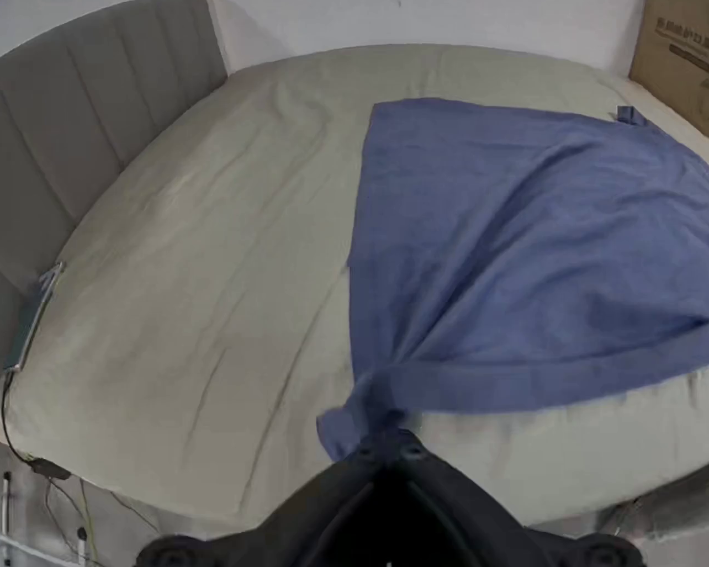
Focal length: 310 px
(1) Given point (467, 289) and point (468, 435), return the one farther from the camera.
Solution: point (467, 289)
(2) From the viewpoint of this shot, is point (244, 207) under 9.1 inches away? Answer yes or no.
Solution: no
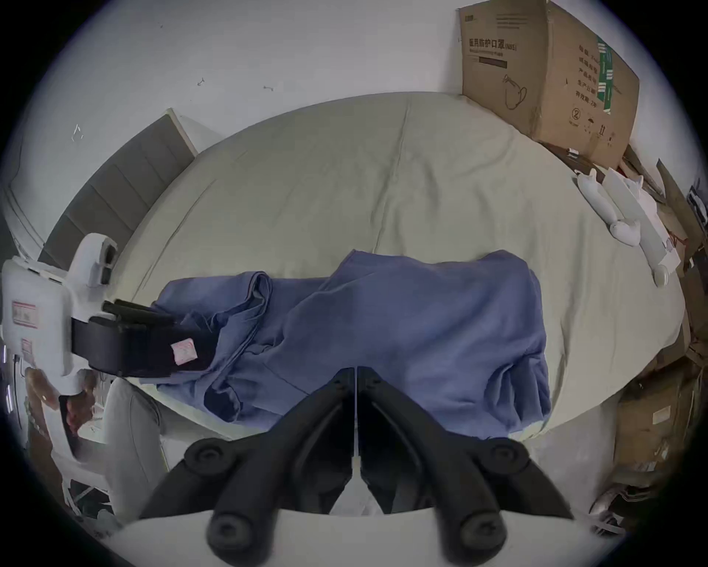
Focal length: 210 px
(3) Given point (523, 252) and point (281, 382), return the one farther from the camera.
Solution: point (523, 252)
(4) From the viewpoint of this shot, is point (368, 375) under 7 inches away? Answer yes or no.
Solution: yes
